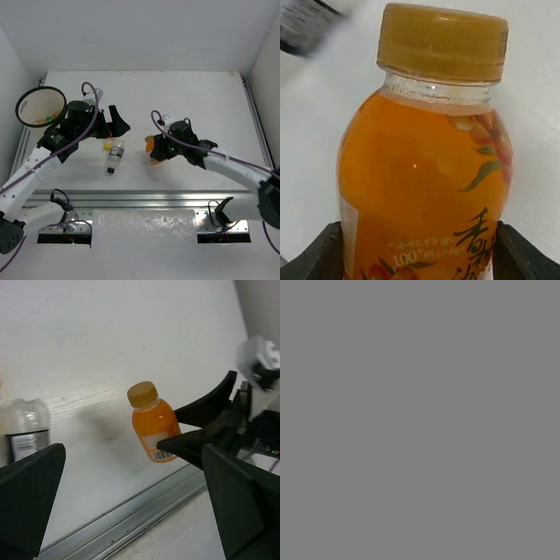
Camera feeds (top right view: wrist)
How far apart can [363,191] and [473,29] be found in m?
0.058

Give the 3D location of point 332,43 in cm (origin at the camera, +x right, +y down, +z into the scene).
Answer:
(-6.1, -6.7, 29.3)

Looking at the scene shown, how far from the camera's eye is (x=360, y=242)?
0.430 feet

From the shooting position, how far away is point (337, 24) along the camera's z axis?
0.940ft

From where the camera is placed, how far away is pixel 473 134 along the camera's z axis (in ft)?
0.412

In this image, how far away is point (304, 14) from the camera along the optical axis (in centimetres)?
25.4

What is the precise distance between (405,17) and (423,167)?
44 millimetres

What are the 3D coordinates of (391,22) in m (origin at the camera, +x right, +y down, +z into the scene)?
(-0.008, -0.035, 0.126)

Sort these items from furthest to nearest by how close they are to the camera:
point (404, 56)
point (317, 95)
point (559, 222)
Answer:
point (317, 95), point (559, 222), point (404, 56)

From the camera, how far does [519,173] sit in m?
0.250

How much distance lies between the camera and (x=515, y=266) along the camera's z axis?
100 mm

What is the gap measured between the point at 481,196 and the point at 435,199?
0.050 ft

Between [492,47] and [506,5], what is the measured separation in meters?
0.147

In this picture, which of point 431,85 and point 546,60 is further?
point 546,60

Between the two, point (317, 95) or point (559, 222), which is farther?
point (317, 95)

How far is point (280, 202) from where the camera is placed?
0.984 feet

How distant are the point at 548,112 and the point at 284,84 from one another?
0.602 ft

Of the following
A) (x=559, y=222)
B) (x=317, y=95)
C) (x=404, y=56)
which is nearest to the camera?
(x=404, y=56)

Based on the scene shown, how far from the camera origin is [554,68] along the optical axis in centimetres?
24.8

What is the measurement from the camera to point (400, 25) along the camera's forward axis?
12.3 centimetres

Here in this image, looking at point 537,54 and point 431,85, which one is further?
point 537,54

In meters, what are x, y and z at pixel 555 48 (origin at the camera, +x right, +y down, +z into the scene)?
(0.081, -0.054, 0.249)
